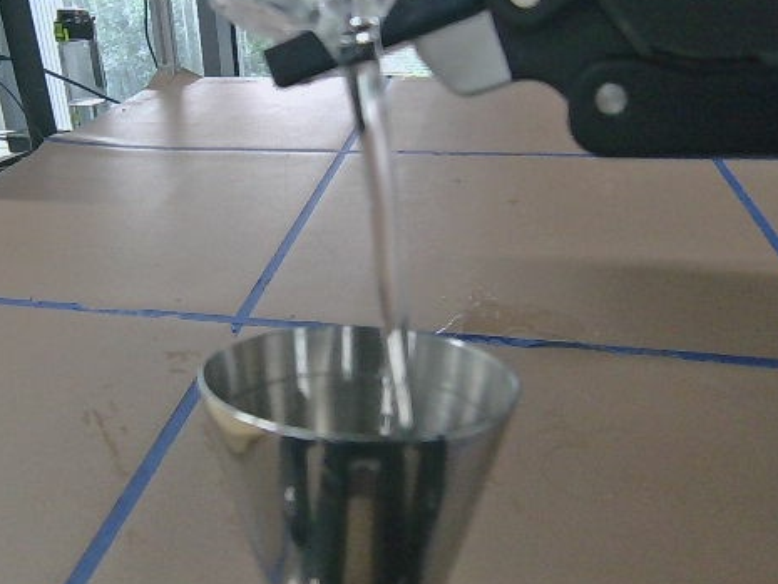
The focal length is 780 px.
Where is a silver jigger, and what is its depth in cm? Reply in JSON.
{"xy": [357, 509], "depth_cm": 14.1}
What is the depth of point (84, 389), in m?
0.506
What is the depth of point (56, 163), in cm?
95.6
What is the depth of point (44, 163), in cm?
96.0
